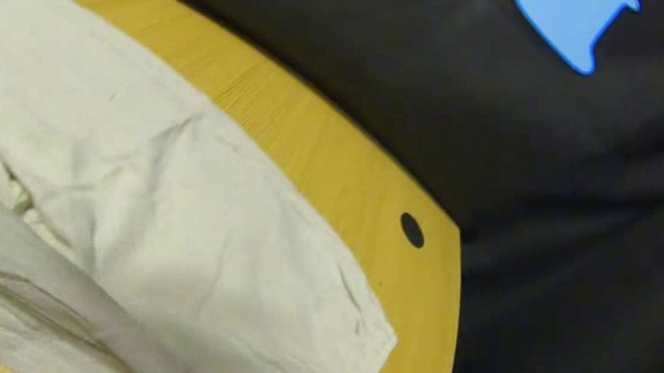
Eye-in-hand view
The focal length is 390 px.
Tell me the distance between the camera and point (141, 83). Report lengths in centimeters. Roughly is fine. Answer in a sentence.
I'd estimate 30cm.

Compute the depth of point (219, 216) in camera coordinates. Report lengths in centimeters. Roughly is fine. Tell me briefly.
Around 27cm.

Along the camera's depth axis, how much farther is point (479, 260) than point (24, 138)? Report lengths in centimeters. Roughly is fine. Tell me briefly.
Around 53cm deeper.

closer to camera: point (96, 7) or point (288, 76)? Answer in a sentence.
That's point (96, 7).

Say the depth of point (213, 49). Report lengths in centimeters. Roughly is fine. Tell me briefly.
Estimated at 45cm.

